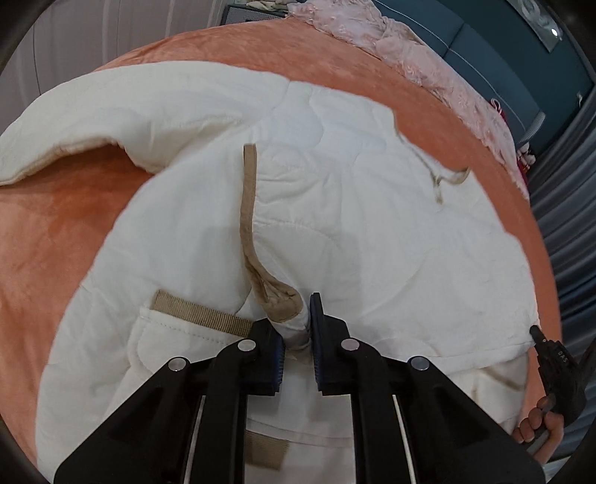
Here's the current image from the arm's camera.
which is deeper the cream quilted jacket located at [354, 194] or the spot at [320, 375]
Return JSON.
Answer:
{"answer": "cream quilted jacket located at [354, 194]"}
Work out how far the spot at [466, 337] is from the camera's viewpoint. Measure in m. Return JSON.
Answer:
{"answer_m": 0.155}
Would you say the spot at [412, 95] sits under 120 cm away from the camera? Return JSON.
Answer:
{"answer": true}
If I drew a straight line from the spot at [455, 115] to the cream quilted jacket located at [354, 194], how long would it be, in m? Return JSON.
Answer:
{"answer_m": 1.137}
